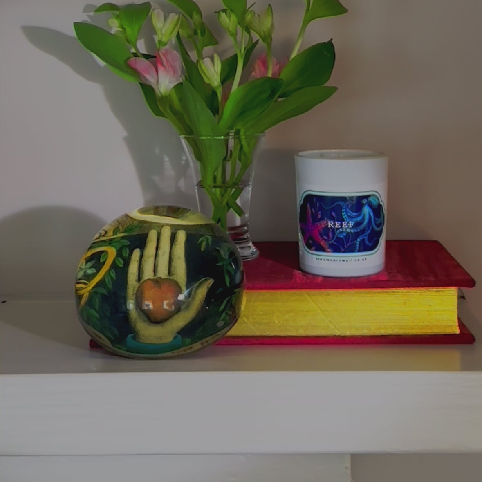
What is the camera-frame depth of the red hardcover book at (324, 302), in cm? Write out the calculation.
Edge pixels: (219, 341), (474, 339)
Real span across the view ≈ 17.4 cm
Apparent span = sqrt((474 - 219)^2 + (341 - 339)^2) = 255 px
Focal length ≈ 650 px
Distance = focal length * real span / apparent span = 650 * 17.4 / 255 = 44.4 cm
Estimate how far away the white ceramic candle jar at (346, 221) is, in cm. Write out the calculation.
Edge pixels: (340, 150), (340, 277)
Real span across the view ≈ 9.0 cm
Apparent span = 277 - 150 = 127 px
Distance = focal length * real span / apparent span = 650 * 9.0 / 127 = 46.1 cm
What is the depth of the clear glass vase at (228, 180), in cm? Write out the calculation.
Edge pixels: (247, 139), (244, 261)
Real span across the view ≈ 9.5 cm
Apparent span = sqrt((247 - 244)^2 + (261 - 139)^2) = 122 px
Distance = focal length * real span / apparent span = 650 * 9.5 / 122 = 50.6 cm
